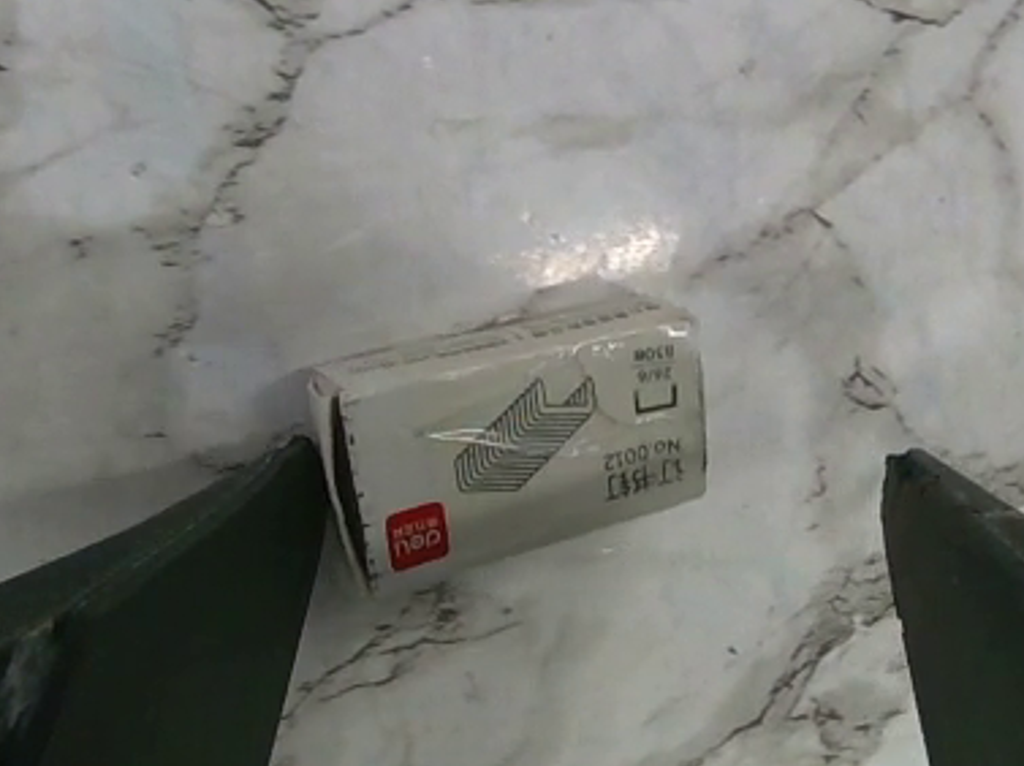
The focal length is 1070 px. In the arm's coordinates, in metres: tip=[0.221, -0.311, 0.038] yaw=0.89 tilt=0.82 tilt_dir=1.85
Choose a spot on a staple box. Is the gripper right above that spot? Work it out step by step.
Staple box: pixel (514, 433)
Where the gripper would land: (572, 460)
Error right in the picture ≈ -0.009 m
Error up in the picture ≈ 0.005 m
Picture right, in the arm's axes = (cos(yaw), sin(yaw)) = (cos(0.89), sin(0.89)) = (0.629, 0.777)
Picture up, in the arm's axes = (-sin(yaw), cos(yaw)) = (-0.777, 0.629)
Move = error right × picture right + error up × picture up = -0.009 × (0.629, 0.777) + 0.005 × (-0.777, 0.629) = (-0.010, -0.004) m
Goal = tip + move = (0.221, -0.311) + (-0.010, -0.004) = (0.211, -0.315) m
Distance to move = √((-0.010)² + (-0.004)²) = 0.011 m
Lined up (within 0.02 m)? 0.011 < 0.02, so yes
